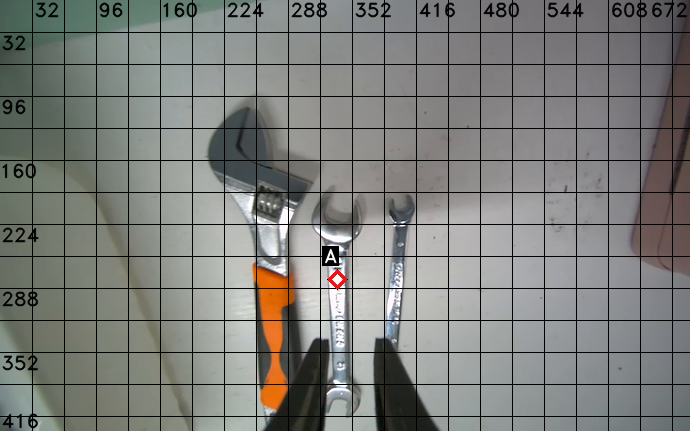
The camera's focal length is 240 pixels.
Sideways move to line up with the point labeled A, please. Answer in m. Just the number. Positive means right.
-0.006
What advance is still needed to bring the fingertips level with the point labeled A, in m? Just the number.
0.056
